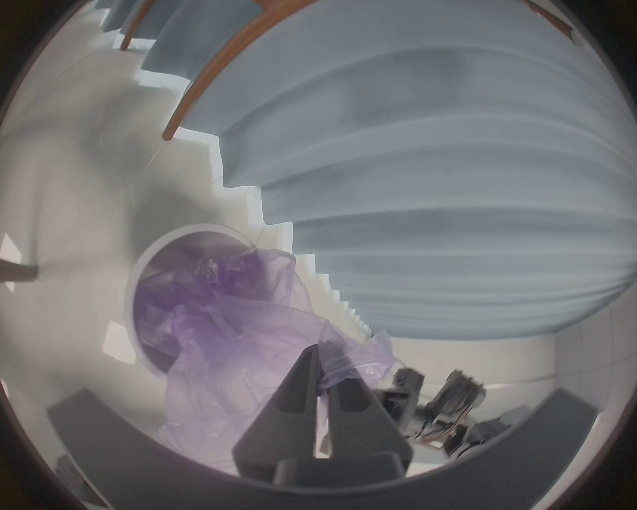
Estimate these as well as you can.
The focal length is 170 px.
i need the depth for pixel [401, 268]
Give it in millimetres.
Roughly 631 millimetres.
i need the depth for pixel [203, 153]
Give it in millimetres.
Roughly 369 millimetres.
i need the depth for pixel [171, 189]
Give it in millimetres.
Roughly 311 millimetres.
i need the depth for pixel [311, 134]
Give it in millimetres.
Roughly 265 millimetres.
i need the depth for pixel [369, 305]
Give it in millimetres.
Roughly 1104 millimetres.
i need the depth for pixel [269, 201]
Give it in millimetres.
Roughly 499 millimetres.
